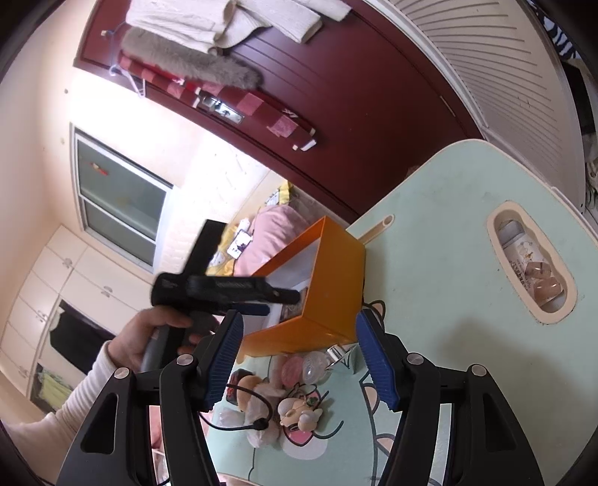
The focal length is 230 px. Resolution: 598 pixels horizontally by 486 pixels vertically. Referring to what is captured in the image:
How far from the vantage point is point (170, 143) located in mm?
900

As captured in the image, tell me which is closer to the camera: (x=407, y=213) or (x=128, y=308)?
(x=407, y=213)

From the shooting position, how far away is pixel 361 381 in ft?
0.571

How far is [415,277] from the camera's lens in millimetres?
190

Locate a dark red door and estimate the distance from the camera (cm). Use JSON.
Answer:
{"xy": [373, 93], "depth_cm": 65.4}

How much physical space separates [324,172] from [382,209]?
0.720 metres

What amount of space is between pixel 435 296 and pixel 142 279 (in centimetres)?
243.3

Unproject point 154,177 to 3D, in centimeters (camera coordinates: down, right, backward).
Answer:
(-43.9, -82.6, -107.9)

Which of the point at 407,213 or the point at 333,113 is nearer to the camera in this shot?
the point at 407,213

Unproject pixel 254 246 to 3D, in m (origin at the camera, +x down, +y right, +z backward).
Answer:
(-0.031, -0.175, -0.893)

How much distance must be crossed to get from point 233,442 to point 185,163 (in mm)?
1132

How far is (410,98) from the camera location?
2.080 ft

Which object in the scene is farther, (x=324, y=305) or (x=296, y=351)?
(x=296, y=351)

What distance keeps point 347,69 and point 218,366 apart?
2.921ft

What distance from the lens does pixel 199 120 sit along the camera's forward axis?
0.787 metres

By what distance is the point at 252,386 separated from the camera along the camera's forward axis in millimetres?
270

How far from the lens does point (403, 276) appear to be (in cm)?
20.3

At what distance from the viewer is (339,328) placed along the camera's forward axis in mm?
200
